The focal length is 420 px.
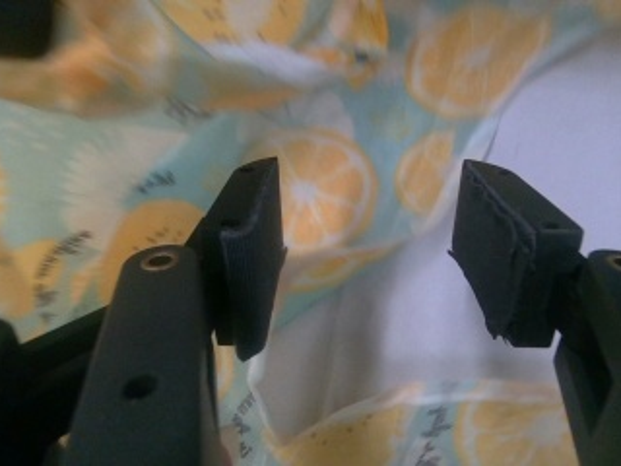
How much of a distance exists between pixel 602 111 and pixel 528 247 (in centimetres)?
9.5

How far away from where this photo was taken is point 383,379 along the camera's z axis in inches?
5.27

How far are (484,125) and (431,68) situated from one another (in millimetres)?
28

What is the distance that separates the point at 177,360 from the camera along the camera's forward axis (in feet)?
0.182

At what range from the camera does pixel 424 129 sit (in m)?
0.148

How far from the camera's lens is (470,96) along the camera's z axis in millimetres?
146

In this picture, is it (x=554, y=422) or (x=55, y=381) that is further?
(x=554, y=422)

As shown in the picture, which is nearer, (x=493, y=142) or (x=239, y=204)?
(x=239, y=204)

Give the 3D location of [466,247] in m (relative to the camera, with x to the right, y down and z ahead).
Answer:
(0.041, 0.004, 0.107)

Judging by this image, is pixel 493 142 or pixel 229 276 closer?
pixel 229 276

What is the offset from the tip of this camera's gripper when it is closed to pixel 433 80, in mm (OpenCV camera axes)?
(32, -50, 42)

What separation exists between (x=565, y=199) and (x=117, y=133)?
16.6 centimetres

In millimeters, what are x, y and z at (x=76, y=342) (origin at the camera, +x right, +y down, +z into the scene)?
(-38, 18, 72)

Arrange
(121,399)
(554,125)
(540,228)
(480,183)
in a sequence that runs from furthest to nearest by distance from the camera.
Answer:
(554,125), (480,183), (540,228), (121,399)

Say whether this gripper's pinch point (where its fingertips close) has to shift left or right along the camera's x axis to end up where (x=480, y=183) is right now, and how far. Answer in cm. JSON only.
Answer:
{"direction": "right", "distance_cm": 2.9}

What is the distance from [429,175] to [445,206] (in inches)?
0.48

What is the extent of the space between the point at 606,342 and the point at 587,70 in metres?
0.119

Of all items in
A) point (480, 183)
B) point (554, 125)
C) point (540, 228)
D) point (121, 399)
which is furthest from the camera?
point (554, 125)

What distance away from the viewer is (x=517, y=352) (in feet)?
0.413

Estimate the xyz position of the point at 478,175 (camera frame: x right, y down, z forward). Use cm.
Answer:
(4.2, -1.4, 10.2)

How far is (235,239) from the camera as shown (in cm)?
7.8

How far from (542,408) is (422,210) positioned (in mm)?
71

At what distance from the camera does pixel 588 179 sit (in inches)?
5.43

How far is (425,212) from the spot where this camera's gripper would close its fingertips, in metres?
0.047

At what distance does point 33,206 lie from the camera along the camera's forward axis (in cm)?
16.1

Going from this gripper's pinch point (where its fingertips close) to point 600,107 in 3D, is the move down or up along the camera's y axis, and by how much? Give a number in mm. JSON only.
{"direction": "up", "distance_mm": 40}

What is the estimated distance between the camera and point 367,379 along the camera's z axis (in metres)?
0.134
